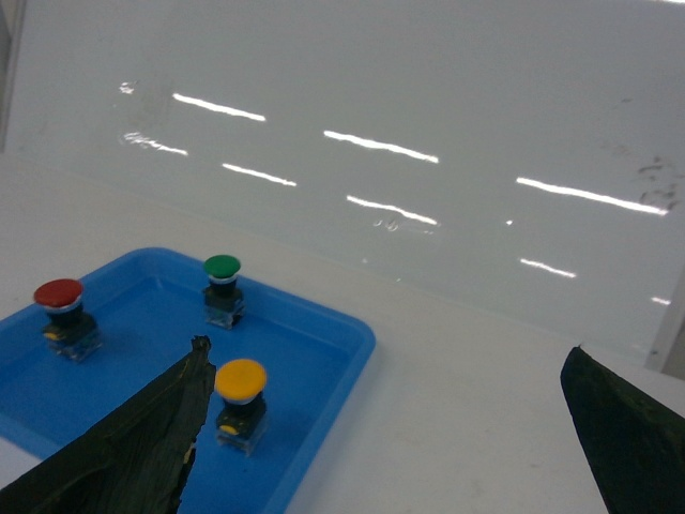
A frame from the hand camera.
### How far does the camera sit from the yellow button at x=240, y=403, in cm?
roughly 31.3 cm

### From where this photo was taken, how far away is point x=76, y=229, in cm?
roughly 61.9 cm

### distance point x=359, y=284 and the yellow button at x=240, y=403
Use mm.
roughly 302 mm

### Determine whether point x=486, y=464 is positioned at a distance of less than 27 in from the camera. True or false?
true

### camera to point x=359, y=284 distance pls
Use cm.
roughly 59.0 cm

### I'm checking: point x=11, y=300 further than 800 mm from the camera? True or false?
false

